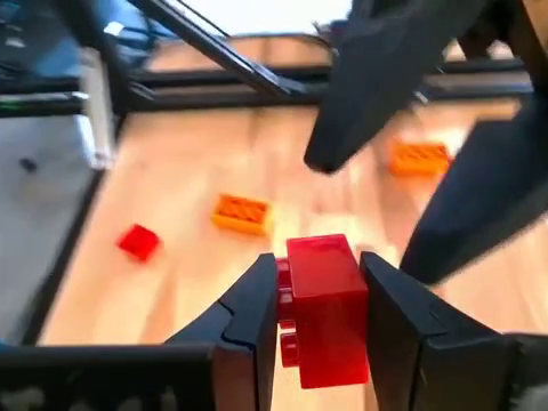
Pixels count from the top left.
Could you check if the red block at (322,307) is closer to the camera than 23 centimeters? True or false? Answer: True.
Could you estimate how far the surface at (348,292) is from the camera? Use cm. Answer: Around 9.1 centimeters.
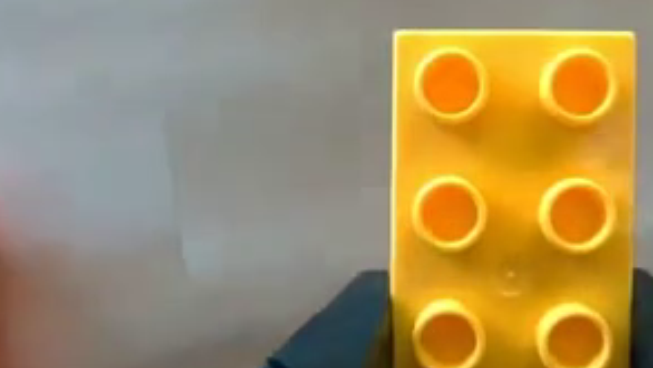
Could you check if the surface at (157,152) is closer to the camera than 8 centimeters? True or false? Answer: False.
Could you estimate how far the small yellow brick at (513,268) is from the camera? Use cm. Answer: Around 8.7 centimeters.
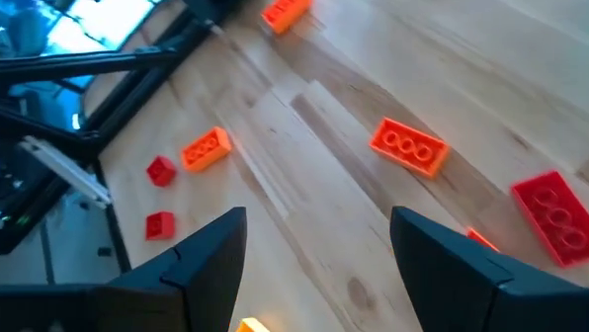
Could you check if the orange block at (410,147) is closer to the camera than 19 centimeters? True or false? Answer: False.
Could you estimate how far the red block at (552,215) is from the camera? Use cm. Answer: Around 23.2 centimeters.
